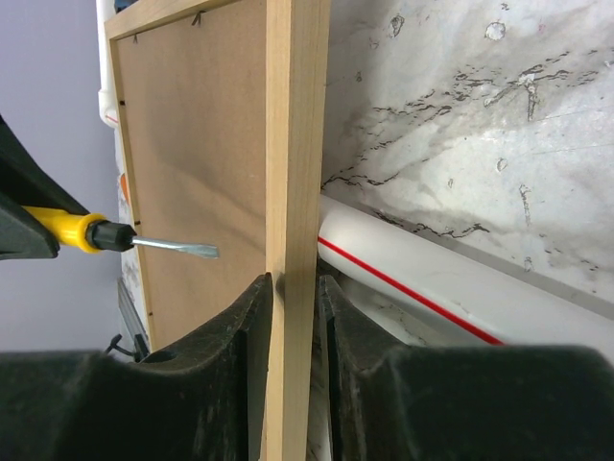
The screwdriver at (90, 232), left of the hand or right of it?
left
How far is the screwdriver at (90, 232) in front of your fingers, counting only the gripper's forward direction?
about 1.2 in
